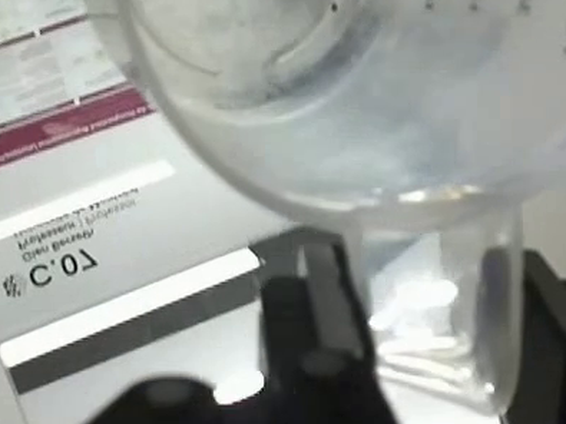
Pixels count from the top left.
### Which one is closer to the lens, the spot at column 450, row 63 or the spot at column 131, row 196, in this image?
The spot at column 450, row 63 is nearer.

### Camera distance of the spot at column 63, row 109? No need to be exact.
About 243 cm from the camera.

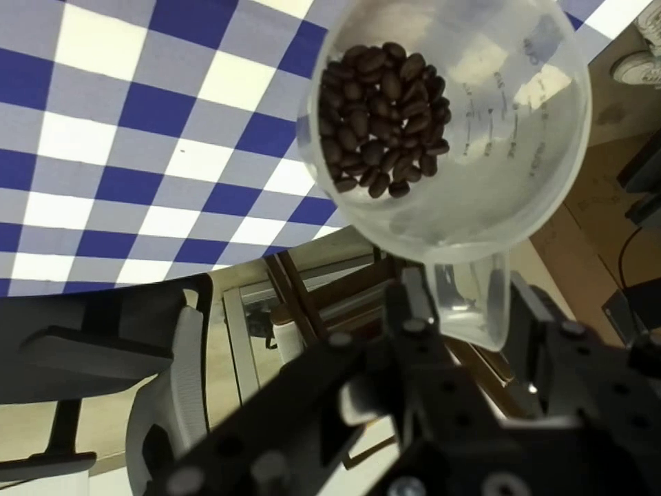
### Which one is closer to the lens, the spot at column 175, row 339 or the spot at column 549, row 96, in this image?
The spot at column 549, row 96 is nearer.

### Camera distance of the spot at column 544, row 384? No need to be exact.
About 13 cm from the camera.

